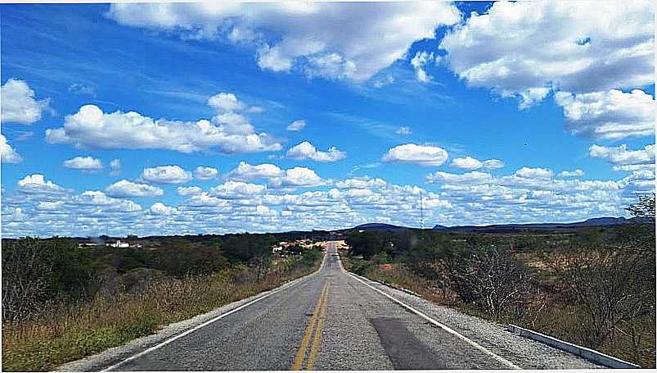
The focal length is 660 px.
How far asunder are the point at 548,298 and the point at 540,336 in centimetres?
924

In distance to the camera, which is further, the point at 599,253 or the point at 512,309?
the point at 512,309

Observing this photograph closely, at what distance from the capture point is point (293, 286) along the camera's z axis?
46281 millimetres

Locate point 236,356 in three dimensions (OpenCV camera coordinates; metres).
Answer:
(-1.70, 3.11, 12.07)

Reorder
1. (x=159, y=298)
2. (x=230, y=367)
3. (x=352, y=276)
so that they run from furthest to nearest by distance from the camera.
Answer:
(x=352, y=276), (x=159, y=298), (x=230, y=367)

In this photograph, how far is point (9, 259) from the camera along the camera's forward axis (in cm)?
1955

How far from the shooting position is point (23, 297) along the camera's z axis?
1845 centimetres

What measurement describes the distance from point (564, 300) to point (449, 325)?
17.6ft

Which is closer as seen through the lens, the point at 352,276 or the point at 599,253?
the point at 599,253

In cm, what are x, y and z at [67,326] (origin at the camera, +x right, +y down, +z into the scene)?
(-585, 314, 1473)

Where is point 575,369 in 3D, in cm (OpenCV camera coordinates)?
(416, 307, 1106)

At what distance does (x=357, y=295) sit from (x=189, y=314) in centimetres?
1331

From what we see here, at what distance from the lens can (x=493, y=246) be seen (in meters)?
25.6

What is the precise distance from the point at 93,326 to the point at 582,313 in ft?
41.1

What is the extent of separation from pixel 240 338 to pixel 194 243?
4948 cm

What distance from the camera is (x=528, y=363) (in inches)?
453

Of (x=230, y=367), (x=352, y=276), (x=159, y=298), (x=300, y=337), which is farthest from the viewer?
(x=352, y=276)

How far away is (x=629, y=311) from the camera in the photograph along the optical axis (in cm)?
1595

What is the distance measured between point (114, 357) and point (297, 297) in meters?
20.3

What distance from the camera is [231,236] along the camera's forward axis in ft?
249

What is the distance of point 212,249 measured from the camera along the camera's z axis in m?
59.1

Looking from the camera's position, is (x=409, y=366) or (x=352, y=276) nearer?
(x=409, y=366)

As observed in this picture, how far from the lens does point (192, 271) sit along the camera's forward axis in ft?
148
